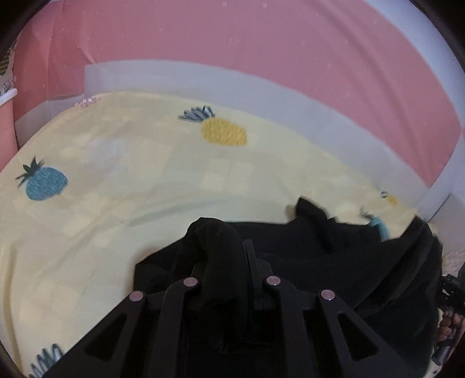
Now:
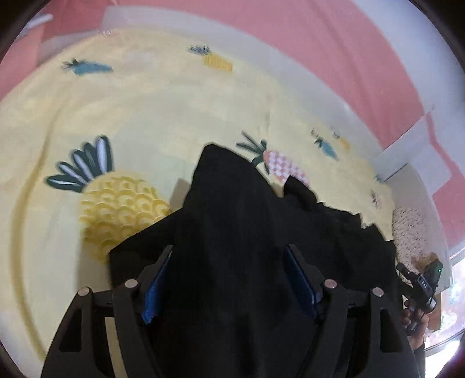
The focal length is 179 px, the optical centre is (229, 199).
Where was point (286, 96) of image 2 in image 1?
[324, 163]
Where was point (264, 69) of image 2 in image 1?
[289, 126]
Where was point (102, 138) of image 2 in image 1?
[57, 344]
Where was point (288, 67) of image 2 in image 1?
[319, 118]
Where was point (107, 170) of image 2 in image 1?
out of view
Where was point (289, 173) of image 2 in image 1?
hidden
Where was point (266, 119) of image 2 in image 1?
hidden
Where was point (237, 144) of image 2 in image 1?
hidden
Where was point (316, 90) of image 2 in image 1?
[356, 142]
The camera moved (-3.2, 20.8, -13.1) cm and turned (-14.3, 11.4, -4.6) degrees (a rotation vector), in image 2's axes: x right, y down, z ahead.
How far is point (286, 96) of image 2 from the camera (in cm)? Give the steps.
In image 1: (324, 163)
Lens distortion: too large to triangulate
Depth ≈ 61.2 cm
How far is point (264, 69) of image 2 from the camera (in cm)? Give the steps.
In image 1: (289, 126)
Lens distortion: too large to triangulate
Depth ≈ 59.4 cm
